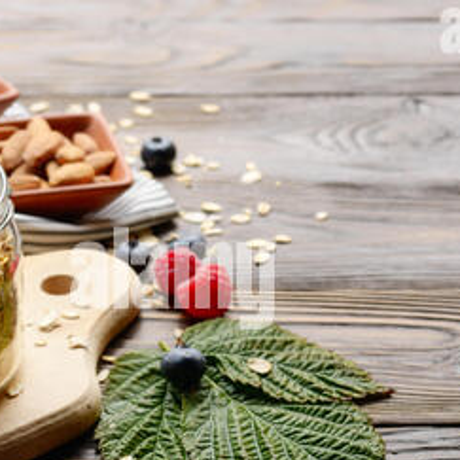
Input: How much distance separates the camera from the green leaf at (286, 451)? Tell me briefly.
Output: The depth at the green leaf at (286, 451) is 51.0 centimeters.
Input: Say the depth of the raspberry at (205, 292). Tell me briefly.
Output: The depth of the raspberry at (205, 292) is 57.2 centimeters.
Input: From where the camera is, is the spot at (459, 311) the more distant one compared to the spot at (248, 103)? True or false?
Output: False.
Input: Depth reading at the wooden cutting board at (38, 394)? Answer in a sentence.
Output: The wooden cutting board at (38, 394) lies at roughly 52.4 centimeters from the camera.
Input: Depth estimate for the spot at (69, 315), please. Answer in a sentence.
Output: The spot at (69, 315) lies at roughly 56.3 centimeters from the camera.
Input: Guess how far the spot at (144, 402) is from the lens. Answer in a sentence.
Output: The distance between the camera and the spot at (144, 402) comes out to 53.4 centimeters.
